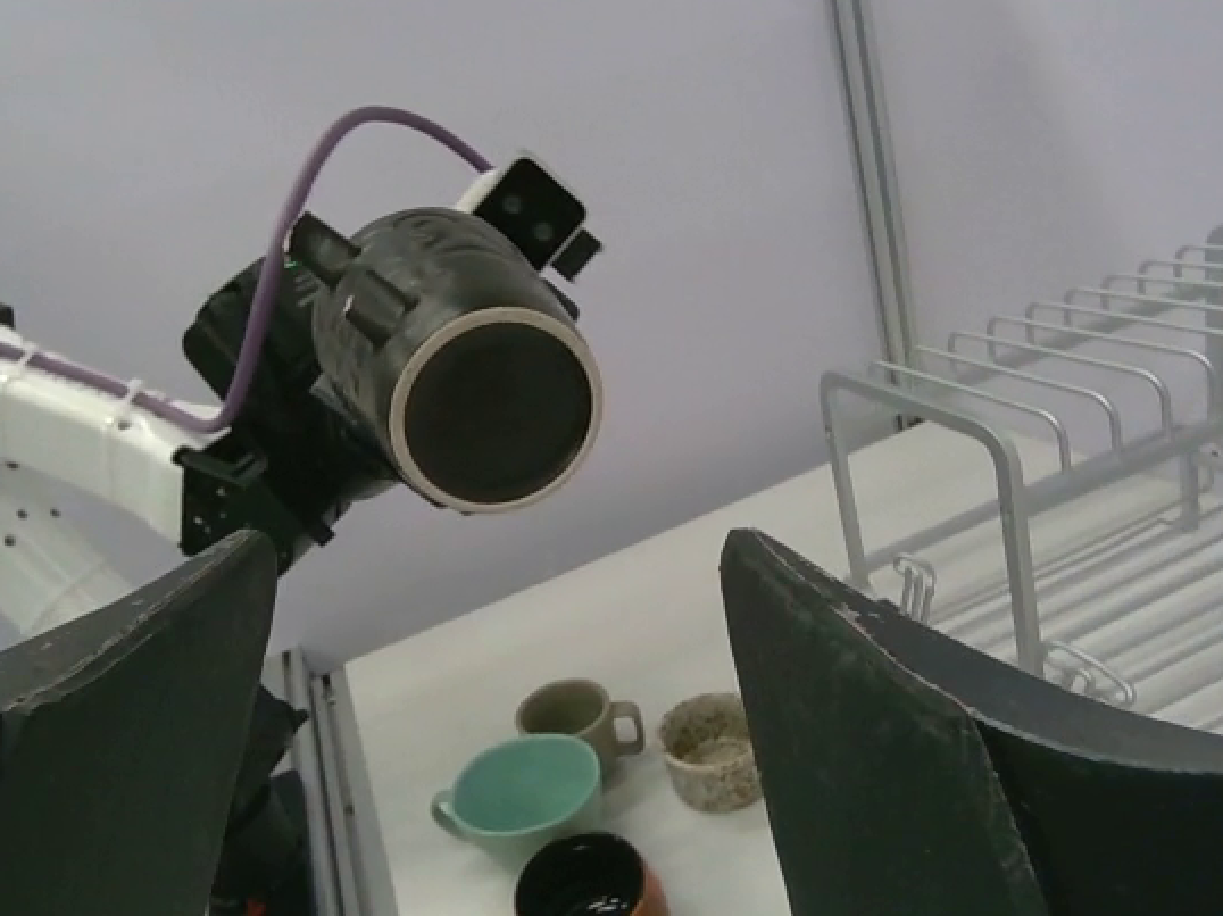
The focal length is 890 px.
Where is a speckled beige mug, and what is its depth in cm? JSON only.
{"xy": [705, 733], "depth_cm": 60.5}
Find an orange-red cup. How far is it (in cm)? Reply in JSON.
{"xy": [589, 896], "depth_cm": 49.0}
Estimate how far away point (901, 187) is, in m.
0.91
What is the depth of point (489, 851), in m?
0.53
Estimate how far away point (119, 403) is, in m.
0.47
